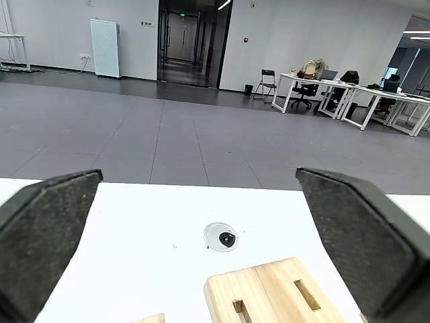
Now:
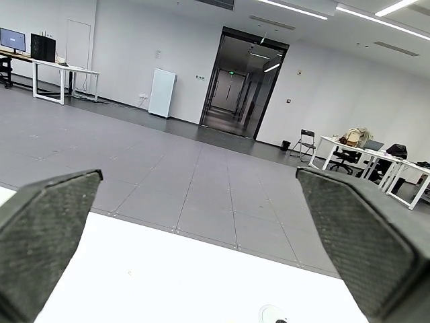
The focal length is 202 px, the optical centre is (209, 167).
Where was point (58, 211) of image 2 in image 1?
on the gripper
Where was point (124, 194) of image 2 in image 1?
[87, 165]
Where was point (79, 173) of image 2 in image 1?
on the gripper
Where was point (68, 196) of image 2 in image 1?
on the gripper
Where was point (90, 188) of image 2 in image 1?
on the gripper
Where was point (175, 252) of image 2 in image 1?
[126, 192]
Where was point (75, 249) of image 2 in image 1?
on the gripper
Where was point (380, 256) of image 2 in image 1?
on the gripper
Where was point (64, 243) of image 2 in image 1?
on the gripper
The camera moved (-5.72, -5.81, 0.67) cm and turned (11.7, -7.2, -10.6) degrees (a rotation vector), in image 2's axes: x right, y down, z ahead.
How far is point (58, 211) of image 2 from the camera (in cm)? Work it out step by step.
Match in image 1: it moves with the camera, so can't triangulate
Depth ≈ 7.2 cm
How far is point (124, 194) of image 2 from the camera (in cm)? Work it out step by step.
Match in image 1: (87, 165)
Lens distortion: small
Without the rotation = (87, 165) rotated by (-11.7, 7.2, 10.6) degrees = (117, 186)
Disparity in y = 186 - 194 = -8 px, too small to triangulate
Depth ≈ 163.4 cm
